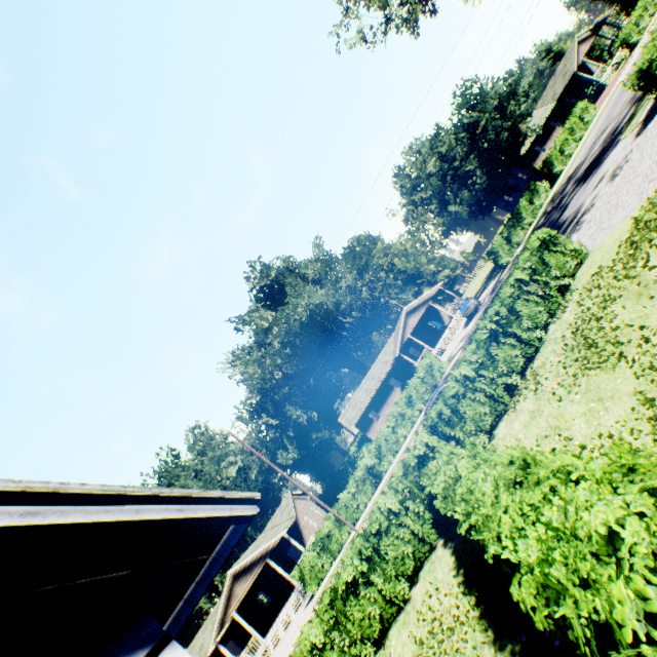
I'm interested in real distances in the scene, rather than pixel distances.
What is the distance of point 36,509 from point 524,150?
2222 inches

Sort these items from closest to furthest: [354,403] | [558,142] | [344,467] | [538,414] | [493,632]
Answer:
[493,632], [538,414], [558,142], [354,403], [344,467]

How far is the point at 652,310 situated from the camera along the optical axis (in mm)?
6617

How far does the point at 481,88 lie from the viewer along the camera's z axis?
31922 mm

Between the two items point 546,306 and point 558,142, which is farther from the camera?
point 558,142

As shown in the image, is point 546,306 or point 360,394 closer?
point 546,306

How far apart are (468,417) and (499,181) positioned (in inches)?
1360

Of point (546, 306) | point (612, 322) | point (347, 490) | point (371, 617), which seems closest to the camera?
point (612, 322)

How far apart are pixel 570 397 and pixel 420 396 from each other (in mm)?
20293

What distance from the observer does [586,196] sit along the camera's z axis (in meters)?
18.1

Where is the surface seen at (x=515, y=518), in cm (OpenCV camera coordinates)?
(196, 199, 344)

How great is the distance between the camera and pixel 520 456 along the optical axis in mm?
4137

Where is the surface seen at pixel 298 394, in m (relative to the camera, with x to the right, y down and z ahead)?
(-5.06, 11.07, 54.91)

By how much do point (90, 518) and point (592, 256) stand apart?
592 inches

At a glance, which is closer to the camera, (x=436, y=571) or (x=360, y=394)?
(x=436, y=571)

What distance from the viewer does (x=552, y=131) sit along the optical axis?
45.9 metres

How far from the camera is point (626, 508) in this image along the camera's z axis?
2268mm

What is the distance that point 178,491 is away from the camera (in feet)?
8.32

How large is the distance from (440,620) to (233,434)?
807 inches

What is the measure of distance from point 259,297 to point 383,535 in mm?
62566

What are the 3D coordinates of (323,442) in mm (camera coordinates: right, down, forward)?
(-805, 19948, 57250)

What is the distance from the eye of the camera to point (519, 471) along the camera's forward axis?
4.27 m

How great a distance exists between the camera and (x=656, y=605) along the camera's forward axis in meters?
1.62
